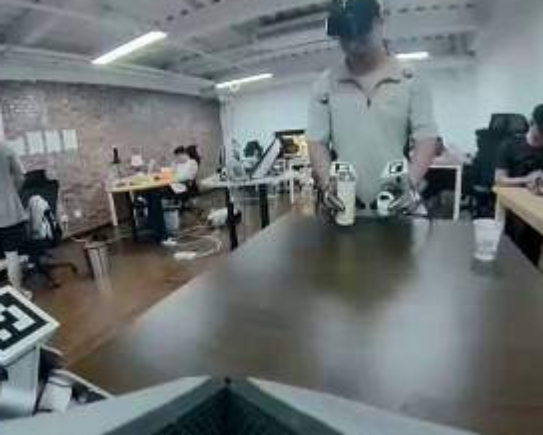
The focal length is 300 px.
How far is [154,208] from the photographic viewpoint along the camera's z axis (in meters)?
3.74

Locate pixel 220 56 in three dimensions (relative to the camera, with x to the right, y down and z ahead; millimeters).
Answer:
(-828, -2812, 4878)

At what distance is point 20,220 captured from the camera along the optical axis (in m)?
2.01

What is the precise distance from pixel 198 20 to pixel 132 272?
3.31 metres

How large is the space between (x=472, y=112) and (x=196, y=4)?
15.658ft

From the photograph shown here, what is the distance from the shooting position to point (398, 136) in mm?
1105

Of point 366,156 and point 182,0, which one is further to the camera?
point 182,0

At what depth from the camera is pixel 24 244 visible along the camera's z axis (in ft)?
7.06

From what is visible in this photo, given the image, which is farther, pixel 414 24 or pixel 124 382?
pixel 414 24

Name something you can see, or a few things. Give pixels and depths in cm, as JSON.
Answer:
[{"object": "person", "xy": [374, 126], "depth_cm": 110.4}]

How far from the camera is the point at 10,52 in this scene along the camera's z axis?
2511 mm

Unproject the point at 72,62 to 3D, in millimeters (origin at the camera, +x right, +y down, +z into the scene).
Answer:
(-2769, -2272, 3508)

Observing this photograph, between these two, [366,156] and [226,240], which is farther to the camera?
[226,240]

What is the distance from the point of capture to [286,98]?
5.62 m

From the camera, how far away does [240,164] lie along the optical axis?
262.5 cm

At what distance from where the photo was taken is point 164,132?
5.79 m

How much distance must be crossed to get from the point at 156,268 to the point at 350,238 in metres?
2.30

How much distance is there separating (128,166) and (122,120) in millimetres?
835
